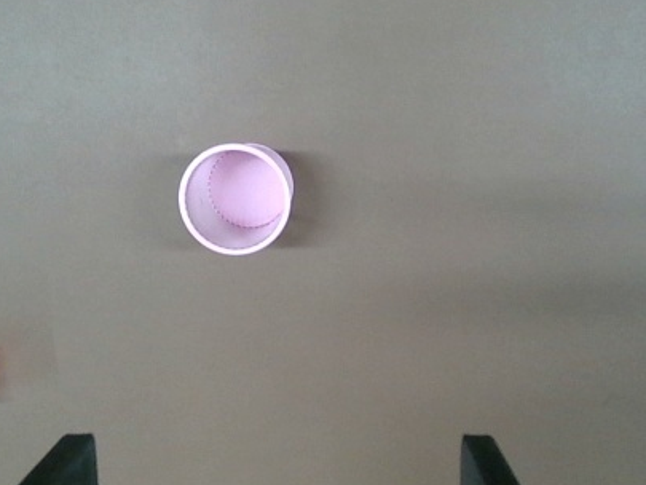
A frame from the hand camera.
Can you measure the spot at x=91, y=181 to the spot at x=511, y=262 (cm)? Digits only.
41.2
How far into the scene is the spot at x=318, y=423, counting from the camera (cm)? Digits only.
63.5
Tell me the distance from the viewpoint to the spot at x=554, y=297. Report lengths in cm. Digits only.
60.7
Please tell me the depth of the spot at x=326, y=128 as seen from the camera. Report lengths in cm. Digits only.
57.8
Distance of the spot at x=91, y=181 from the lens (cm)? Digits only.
59.0
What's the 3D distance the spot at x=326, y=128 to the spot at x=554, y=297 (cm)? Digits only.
27.7
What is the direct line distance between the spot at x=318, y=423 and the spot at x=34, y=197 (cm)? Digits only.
36.0
